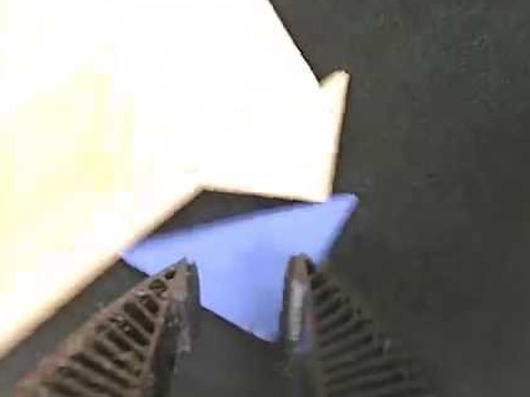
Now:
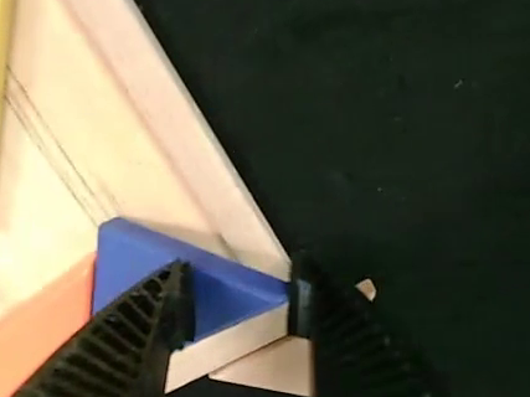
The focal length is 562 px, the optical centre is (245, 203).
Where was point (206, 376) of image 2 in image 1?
[221, 192]
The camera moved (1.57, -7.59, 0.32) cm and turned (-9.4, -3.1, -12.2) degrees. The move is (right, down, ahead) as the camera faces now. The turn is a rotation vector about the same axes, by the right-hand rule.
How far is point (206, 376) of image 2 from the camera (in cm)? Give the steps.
Match in image 1: (221, 192)
Lens distortion: small
Without the rotation = (221, 192) rotated by (9.4, 3.1, 12.2) degrees = (264, 98)
Disparity in y = 98 − 376 = -278 px
Pixels from centre = 98 − 203 = -105 px
Depth = (focal length × move down − pixels from centre × move ahead) ÷ disparity = (562 × (-7.59) − (-105) × 0.32) ÷ (-278) = (-4265.58 − (-33.6)) ÷ (-278) = -4231.98 ÷ (-278) = 15.2 cm
